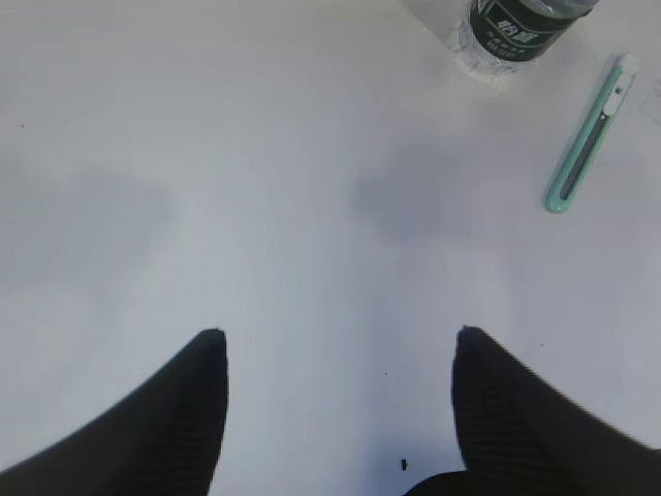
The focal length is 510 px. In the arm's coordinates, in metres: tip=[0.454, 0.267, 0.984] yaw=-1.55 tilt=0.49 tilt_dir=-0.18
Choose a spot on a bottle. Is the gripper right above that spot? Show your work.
Bottle: at (499, 35)
Going straight down, the gripper lands at: (300, 316)
Gap right in the picture ~ 0.118 m
Gap up in the picture ~ 0.173 m
Picture right, in the arm's axes = (cos(yaw), sin(yaw)) = (cos(-1.55), sin(-1.55)) = (0.021, -1.000)
Picture up, in the arm's axes = (-sin(yaw), cos(yaw)) = (1.000, 0.021)
Move = gap right * picture right + gap up * picture up = 0.118 * (0.021, -1.000) + 0.173 * (1.000, 0.021) = (0.175, -0.114) m
Goal = tip + move = (0.454, 0.267) + (0.175, -0.114) = (0.629, 0.153) m
Distance to move = sqrt(0.175**2 + (-0.114)**2) = 0.209 m
Lined up (within 0.02 m)? 0.209 >= 0.02, so no
